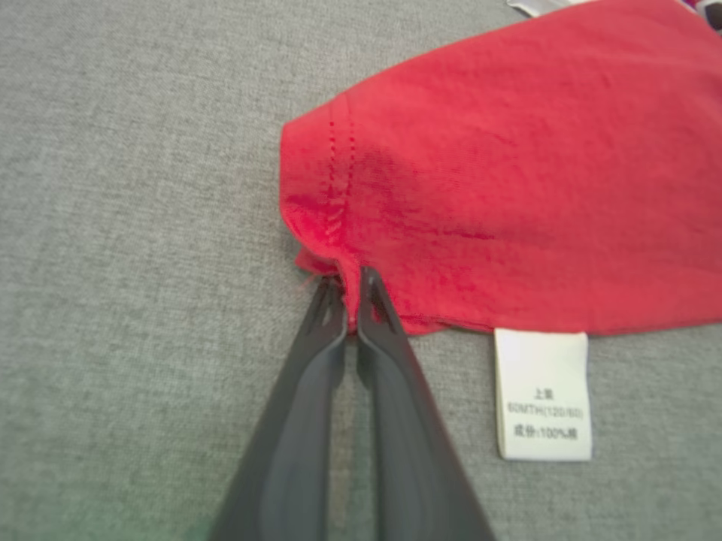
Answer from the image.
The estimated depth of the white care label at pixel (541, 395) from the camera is 0.099 meters.
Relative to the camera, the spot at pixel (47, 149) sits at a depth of 0.090 meters.
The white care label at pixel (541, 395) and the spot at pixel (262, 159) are 0.103 meters apart.
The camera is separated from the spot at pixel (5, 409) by 0.067 meters.
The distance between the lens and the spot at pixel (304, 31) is 0.141 meters.
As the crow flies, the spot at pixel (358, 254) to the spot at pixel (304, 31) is 0.106 meters.
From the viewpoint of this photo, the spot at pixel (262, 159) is 0.108 meters away.
